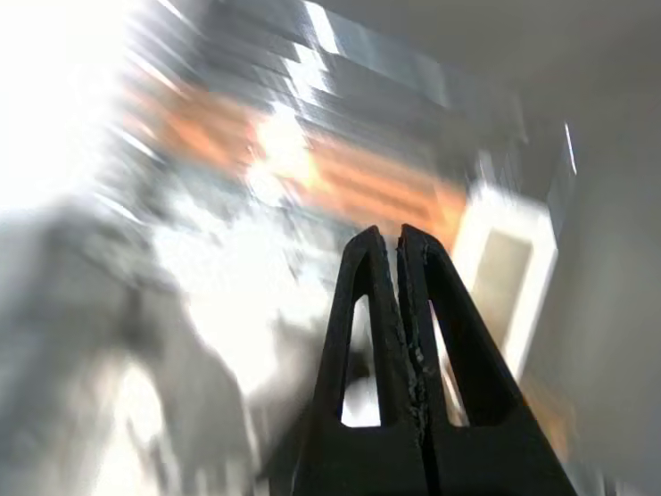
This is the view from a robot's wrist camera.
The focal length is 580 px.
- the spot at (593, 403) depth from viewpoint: 416 millimeters
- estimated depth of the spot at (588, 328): 451 millimeters
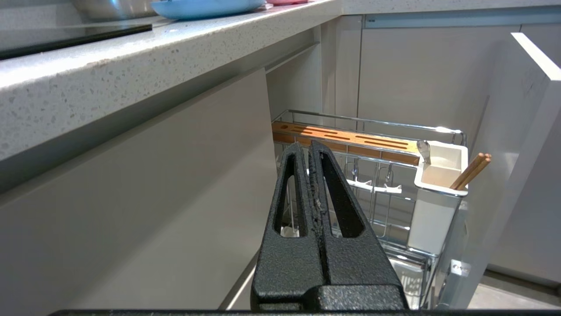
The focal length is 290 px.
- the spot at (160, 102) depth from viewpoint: 319 millimeters
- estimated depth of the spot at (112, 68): 215 millimeters
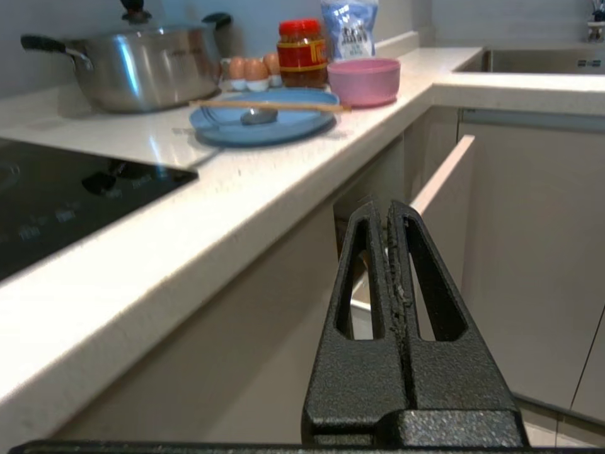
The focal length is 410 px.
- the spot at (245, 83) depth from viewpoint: 798 millimeters
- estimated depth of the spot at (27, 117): 727 millimeters
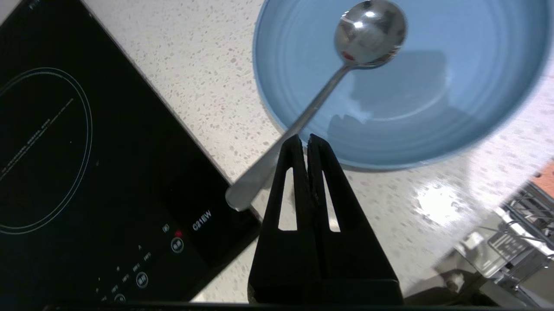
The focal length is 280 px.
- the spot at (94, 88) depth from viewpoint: 281 millimeters
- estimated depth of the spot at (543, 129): 180 millimeters
